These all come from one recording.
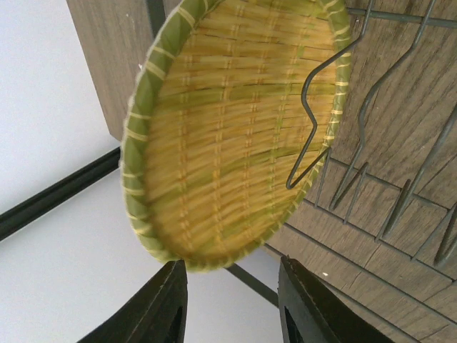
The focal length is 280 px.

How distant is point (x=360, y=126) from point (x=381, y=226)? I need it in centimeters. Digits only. 10
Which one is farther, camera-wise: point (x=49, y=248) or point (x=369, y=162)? point (x=49, y=248)
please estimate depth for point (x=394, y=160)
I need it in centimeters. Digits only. 22
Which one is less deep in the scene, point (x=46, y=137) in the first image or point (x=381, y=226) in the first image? point (x=381, y=226) in the first image
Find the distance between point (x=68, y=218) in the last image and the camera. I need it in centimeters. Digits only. 53
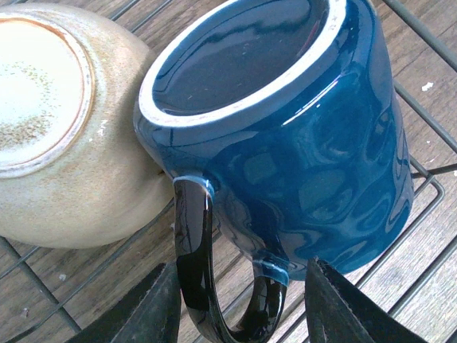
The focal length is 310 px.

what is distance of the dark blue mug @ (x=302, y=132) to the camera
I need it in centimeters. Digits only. 8
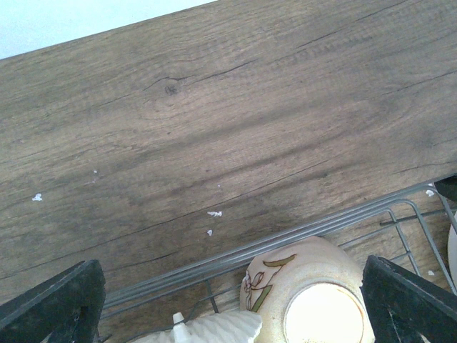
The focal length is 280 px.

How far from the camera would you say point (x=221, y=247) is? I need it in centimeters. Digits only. 28
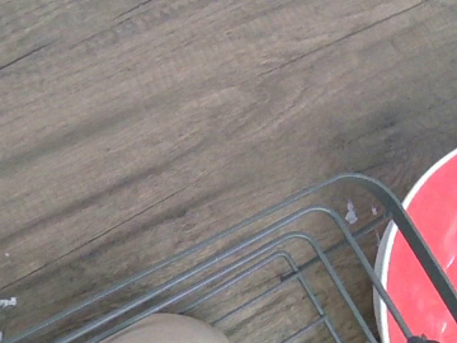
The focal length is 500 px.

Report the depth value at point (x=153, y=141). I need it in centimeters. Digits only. 34
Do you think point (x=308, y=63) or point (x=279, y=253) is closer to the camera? point (x=279, y=253)
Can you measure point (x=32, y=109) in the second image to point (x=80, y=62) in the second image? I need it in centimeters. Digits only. 2
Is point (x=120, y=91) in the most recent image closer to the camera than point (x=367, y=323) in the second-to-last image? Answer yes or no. No
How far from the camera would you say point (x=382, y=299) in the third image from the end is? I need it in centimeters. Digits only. 18
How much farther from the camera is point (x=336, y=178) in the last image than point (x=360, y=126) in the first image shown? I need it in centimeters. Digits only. 14
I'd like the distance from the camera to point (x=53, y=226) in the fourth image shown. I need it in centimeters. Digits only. 30
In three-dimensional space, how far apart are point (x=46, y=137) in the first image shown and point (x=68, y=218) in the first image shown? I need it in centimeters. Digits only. 16
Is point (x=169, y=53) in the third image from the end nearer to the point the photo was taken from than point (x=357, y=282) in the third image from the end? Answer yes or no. Yes
